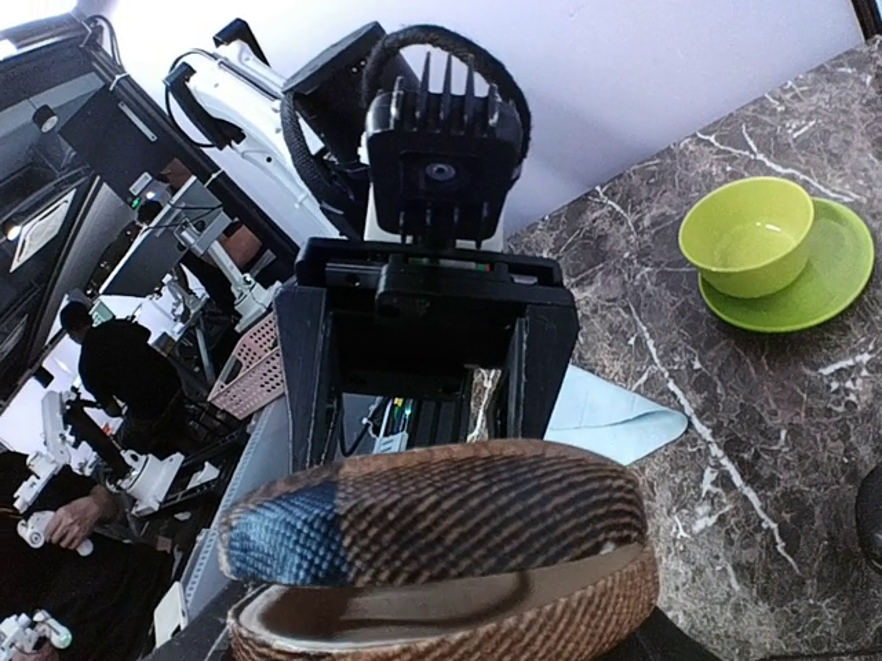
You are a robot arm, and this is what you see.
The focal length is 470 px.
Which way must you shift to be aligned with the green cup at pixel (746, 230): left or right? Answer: Right.
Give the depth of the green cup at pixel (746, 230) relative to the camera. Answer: Somewhere near 13 inches.
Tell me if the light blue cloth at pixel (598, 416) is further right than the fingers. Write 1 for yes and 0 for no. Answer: 1
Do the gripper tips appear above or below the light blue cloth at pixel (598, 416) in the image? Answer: In the image, the gripper tips are below the light blue cloth at pixel (598, 416).
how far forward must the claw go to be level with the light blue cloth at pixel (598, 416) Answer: Roughly 9 inches.
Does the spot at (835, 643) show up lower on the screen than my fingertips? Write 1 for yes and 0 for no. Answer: 1.
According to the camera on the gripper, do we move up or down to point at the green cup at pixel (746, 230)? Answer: That's a move up.
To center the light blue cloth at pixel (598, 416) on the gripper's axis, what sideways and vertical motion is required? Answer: You'd move 5 inches right and 5 inches down.
